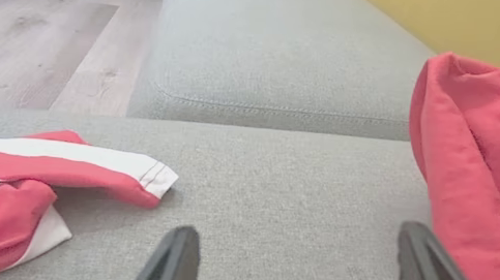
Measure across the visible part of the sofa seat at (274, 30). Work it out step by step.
Real size ≈ 51.1 cm
Edge pixels: (159, 20), (421, 43)
Apparent size = √((421 − 159)² + (43 − 20)²) = 263 px
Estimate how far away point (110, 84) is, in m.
1.46
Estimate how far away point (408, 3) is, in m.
1.27
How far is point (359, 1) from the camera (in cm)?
132.8
